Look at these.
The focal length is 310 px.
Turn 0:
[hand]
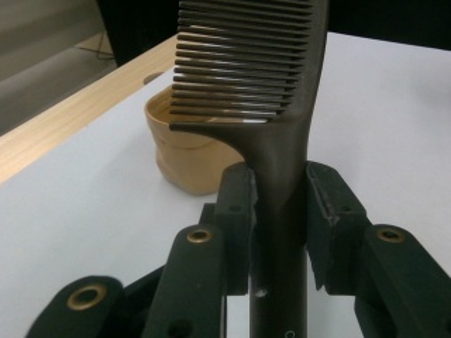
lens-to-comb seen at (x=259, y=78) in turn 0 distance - 0.09m
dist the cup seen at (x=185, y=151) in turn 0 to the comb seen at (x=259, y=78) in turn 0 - 0.15m
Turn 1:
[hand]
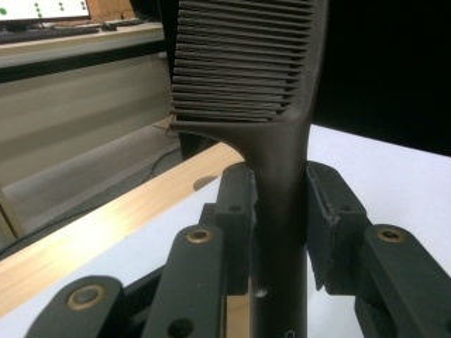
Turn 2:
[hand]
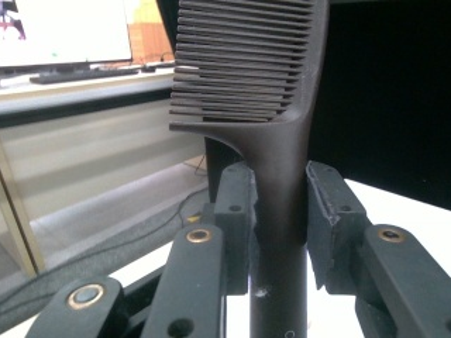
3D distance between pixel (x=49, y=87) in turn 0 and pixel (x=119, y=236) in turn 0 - 1.79m
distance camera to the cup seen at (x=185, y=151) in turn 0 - 0.23m
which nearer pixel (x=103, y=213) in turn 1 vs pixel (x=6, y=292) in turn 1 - Pixel (x=6, y=292) in turn 1
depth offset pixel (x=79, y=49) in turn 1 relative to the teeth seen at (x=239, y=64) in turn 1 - 0.92m
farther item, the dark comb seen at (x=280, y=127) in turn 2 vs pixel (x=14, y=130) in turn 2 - Pixel (x=14, y=130) in turn 2
